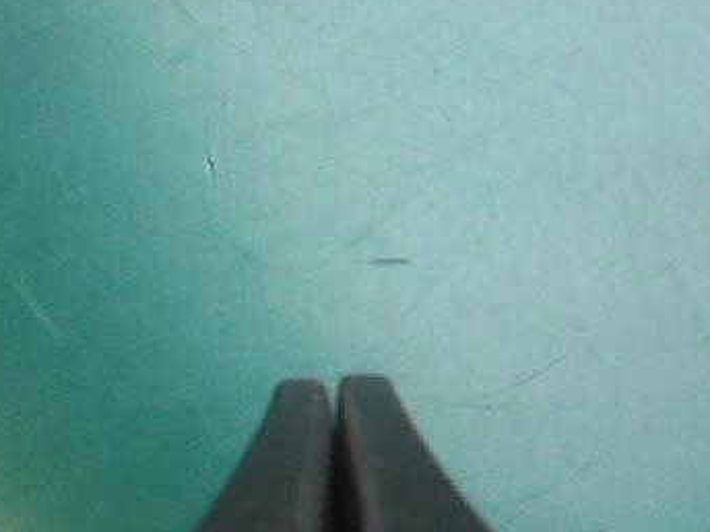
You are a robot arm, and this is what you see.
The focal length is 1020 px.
Could you work out the distance between pixel (1, 326) and pixel (205, 27) in inches?
3.6
Camera-to-pixel (428, 429) range in inches?
9.7
Does pixel (591, 201) lie beyond 16 inches of the camera?
Nope.
So how far away from us is pixel (1, 326) in this picture in inches?
9.8
What's the length of the vector from pixel (591, 473) to pixel (428, 429) in inches?
1.5
What depth does the camera see pixel (114, 93) at in inches?
10.2
please estimate depth for pixel (591, 473)
Use inches.
9.7
What's the as-the-crow-flies distance from pixel (591, 201) to pixel (108, 281) in inches?
4.8
